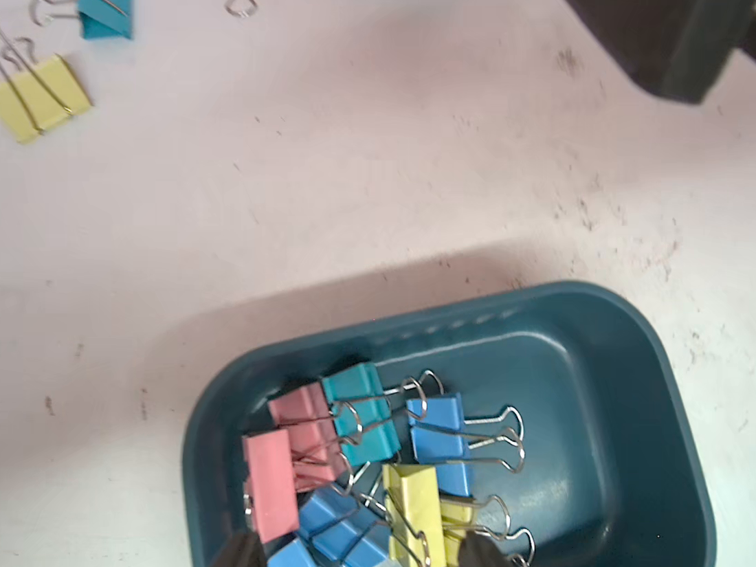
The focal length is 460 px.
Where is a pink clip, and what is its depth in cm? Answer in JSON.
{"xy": [268, 486], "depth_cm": 24.3}
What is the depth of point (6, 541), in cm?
26.3
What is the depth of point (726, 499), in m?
0.28
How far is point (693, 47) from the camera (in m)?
0.08
